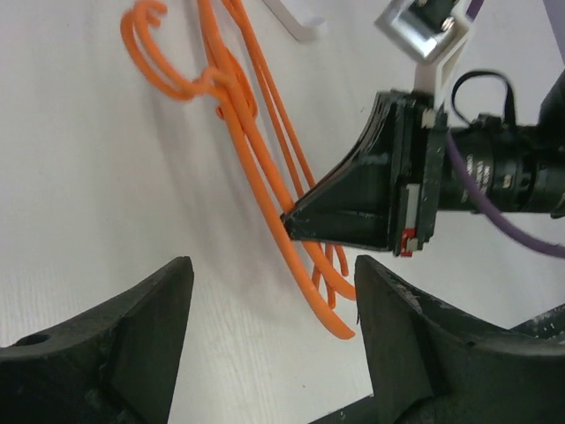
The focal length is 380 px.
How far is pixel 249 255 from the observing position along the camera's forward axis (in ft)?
1.18

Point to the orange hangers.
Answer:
(251, 132)

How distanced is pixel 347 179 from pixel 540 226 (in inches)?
18.54

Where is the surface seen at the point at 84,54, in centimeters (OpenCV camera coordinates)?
(-17.4, -13.9, 33.1)

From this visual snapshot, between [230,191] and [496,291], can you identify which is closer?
[230,191]

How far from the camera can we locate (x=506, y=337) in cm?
7.2

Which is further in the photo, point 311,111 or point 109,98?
point 311,111

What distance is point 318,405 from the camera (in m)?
0.36

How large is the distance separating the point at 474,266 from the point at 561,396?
49.7 centimetres

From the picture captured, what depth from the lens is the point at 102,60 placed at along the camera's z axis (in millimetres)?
337

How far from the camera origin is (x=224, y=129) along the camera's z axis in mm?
376

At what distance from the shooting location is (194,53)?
1.239 feet

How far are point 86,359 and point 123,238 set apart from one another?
10.55 inches

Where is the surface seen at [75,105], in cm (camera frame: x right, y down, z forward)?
(-17.5, -9.0, 31.9)

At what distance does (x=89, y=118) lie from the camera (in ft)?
1.06

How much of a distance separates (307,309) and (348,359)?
0.221ft

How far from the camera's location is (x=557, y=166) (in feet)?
0.73

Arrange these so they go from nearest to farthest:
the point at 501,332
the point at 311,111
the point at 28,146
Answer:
the point at 501,332, the point at 28,146, the point at 311,111
